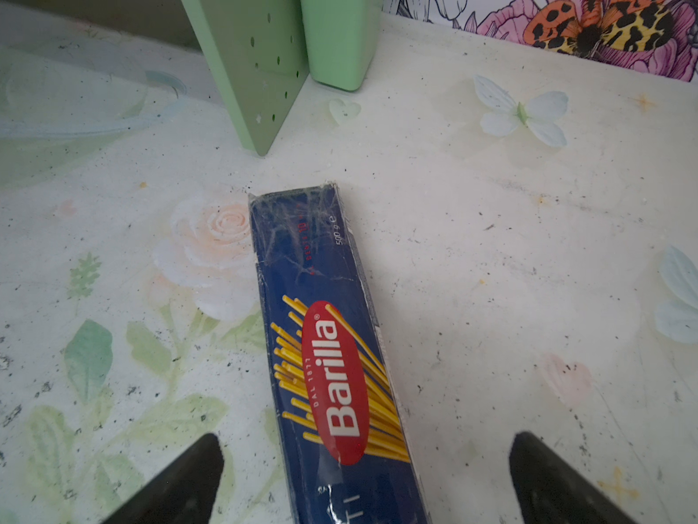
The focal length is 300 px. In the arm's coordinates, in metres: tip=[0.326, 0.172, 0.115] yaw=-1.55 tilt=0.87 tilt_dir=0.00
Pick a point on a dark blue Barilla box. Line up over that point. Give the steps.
Dark blue Barilla box: pixel (336, 349)
Spot straight below the gripper: (359, 435)
Error right in the picture: about -0.014 m
Error up in the picture: about 0.041 m
Picture right, in the arm's axes = (cos(yaw), sin(yaw)) = (cos(-1.55), sin(-1.55)) = (0.021, -1.000)
Picture up, in the arm's axes = (-sin(yaw), cos(yaw)) = (1.000, 0.021)
Move = error right * picture right + error up * picture up = -0.014 * (0.021, -1.000) + 0.041 * (1.000, 0.021) = (0.041, 0.015) m
Goal = tip + move = (0.326, 0.172) + (0.041, 0.015) = (0.367, 0.187) m
Distance to move = sqrt(0.041^2 + 0.015^2) = 0.044 m
Already lined up (within 0.02 m)? 0.044 >= 0.02, so no
